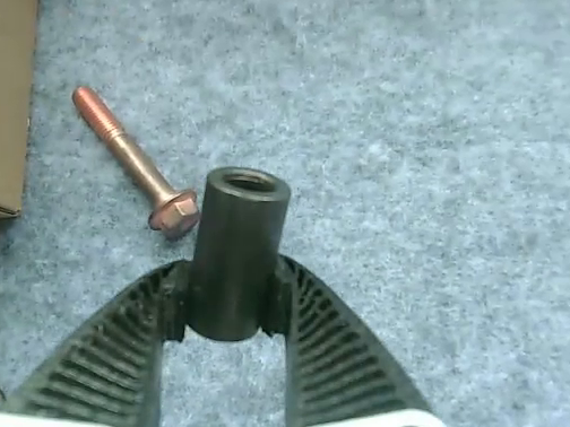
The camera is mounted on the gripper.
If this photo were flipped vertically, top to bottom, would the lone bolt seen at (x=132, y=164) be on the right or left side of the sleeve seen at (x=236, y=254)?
left
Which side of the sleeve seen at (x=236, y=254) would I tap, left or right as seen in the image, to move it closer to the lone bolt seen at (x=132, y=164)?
right
